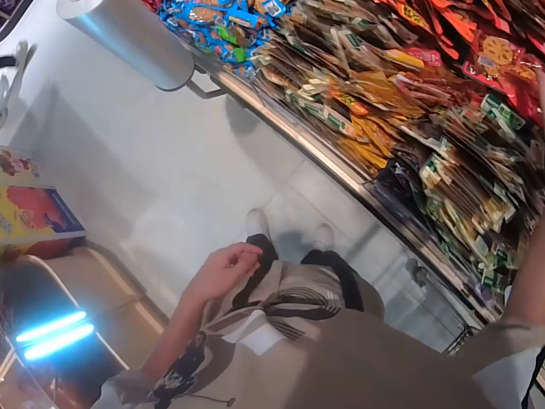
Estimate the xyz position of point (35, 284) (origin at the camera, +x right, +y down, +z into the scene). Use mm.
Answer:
(-998, 390, 1097)

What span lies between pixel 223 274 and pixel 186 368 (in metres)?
0.22

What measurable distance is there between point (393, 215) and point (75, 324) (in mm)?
1219

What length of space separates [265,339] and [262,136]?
130.3 cm

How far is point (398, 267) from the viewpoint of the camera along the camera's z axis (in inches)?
59.12

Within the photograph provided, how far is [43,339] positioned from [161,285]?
82.7 cm

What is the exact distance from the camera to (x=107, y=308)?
1390 millimetres

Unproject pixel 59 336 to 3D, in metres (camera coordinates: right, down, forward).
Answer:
(-0.755, 0.530, 0.943)

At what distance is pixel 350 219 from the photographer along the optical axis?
1.53 m

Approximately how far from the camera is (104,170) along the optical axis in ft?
5.69

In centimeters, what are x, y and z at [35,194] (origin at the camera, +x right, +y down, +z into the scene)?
(-142.0, -2.4, 157.5)

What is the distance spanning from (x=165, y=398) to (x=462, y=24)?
558mm

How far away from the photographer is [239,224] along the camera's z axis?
5.129 ft

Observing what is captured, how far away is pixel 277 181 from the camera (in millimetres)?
1583

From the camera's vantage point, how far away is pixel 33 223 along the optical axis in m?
1.36

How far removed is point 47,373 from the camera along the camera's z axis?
0.83 m

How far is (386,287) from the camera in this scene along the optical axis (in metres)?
1.55
